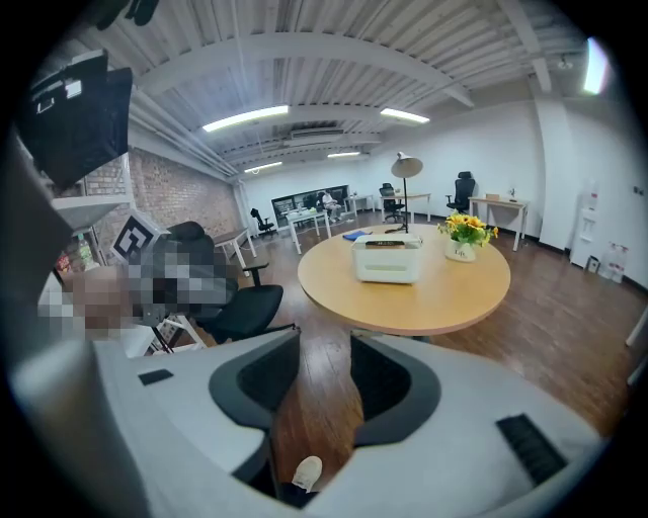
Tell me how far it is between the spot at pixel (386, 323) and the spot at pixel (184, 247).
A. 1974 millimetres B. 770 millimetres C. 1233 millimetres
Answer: C
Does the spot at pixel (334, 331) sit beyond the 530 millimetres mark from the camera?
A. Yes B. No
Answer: A
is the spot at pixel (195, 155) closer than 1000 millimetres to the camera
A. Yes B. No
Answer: B
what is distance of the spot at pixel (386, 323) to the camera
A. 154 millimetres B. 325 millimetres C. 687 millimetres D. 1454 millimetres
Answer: B
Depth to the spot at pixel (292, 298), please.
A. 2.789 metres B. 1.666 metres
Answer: B
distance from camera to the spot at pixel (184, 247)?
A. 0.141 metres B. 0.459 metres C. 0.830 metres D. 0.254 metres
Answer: C
